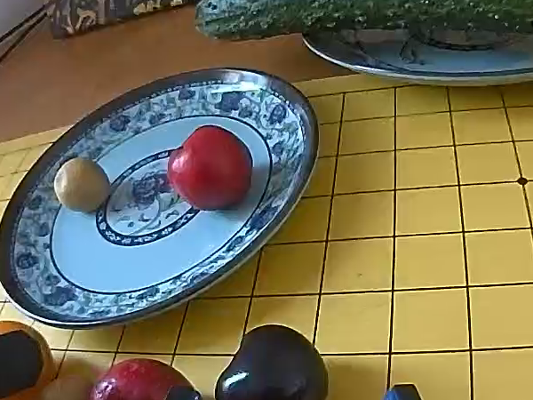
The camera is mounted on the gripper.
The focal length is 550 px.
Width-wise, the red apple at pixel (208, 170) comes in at 2.9 centimetres.
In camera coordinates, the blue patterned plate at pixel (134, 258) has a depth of 20.4 centimetres.
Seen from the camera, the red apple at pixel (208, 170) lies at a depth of 18.9 centimetres.
